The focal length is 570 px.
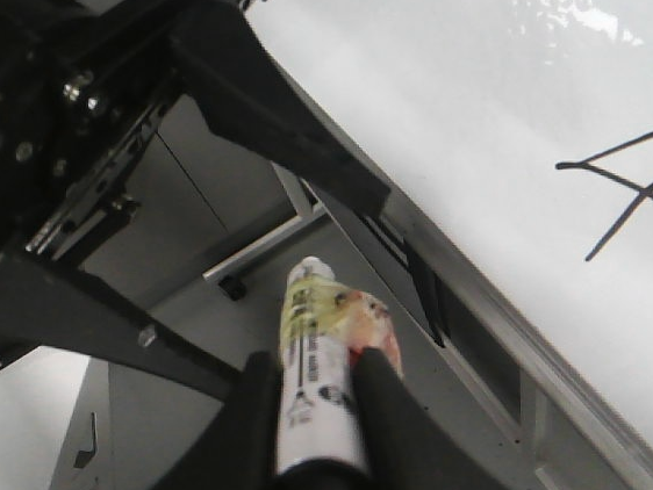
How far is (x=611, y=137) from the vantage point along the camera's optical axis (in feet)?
0.79

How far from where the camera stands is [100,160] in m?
0.16

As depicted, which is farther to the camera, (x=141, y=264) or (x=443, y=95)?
(x=141, y=264)

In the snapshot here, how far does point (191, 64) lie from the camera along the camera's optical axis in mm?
168

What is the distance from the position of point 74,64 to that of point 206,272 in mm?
1343

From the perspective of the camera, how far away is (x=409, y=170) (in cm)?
34.0

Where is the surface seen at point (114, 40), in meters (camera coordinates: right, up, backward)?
(-0.056, 0.054, -0.151)

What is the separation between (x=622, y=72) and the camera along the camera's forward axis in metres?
0.23

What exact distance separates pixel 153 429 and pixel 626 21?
4.384 feet

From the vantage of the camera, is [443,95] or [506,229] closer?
[506,229]

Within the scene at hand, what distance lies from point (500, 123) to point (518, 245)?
61 millimetres

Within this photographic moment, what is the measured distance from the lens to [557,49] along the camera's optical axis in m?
0.26

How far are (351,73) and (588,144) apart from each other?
17.8cm

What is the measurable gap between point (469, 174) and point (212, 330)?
121.8 cm

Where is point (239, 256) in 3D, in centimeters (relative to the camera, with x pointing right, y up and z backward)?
(-22.1, -2.8, -144.4)

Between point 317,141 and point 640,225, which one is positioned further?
point 640,225

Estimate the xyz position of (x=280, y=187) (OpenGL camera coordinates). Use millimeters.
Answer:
(-110, 138, -1359)

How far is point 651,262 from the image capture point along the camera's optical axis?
231 mm

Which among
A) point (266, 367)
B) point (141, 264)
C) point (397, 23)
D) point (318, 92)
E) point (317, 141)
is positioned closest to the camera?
point (266, 367)

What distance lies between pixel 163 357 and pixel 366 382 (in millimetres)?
82

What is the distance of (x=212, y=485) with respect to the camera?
0.07 m

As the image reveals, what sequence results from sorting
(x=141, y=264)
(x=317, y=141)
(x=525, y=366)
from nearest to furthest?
(x=317, y=141)
(x=525, y=366)
(x=141, y=264)

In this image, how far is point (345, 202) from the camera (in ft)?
0.53
